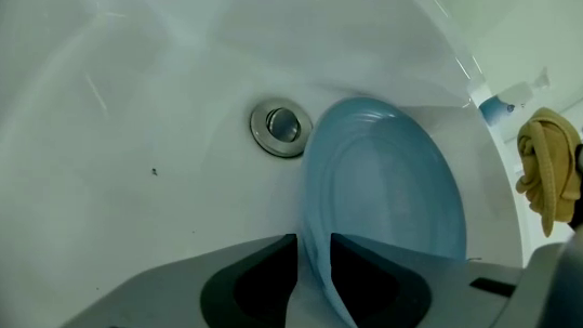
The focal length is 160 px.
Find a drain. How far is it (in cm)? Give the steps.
Position in the image: (281, 127)
Endpoints: (251, 116), (307, 137)
Span in pixels = √((307 - 251)² + (137 - 116)²) = 60 px
Real span ≈ 5.4 cm
Distance = focal length · real span / span in pixels = 160 · 5.4 / 60 = 14.4 cm
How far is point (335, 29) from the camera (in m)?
0.14
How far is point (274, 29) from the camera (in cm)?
13.3
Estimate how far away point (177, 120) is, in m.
0.10
